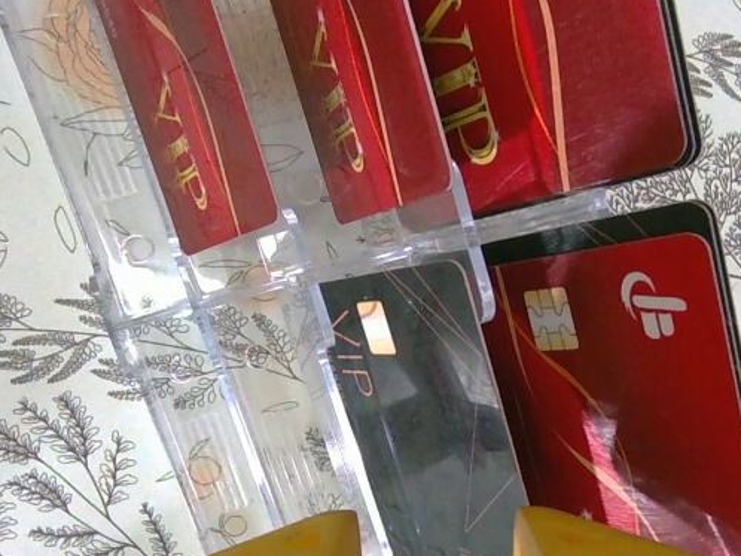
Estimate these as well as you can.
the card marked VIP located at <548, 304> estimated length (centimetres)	1.1
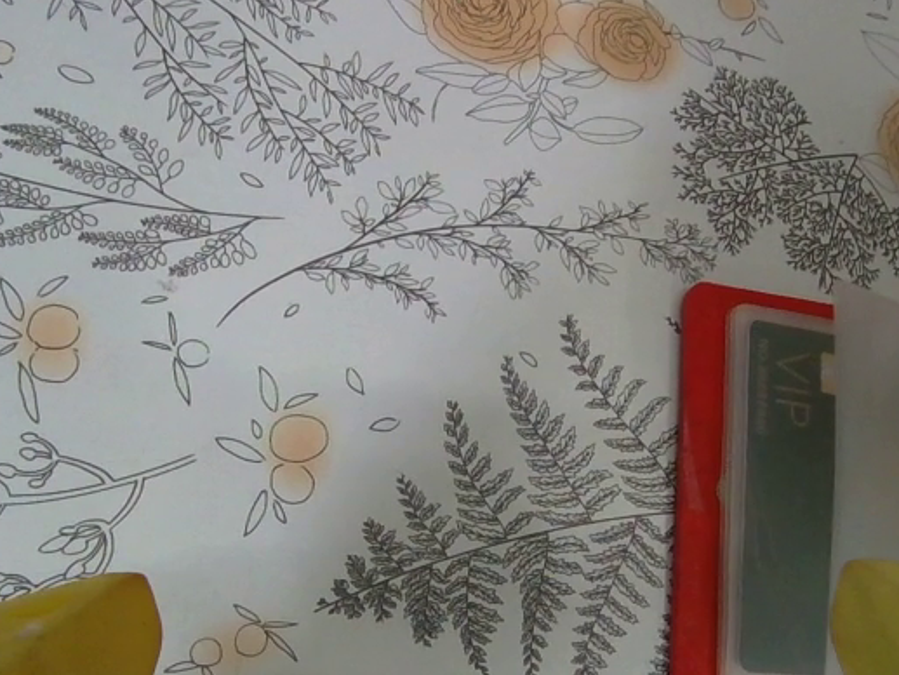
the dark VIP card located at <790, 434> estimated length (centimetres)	8.5
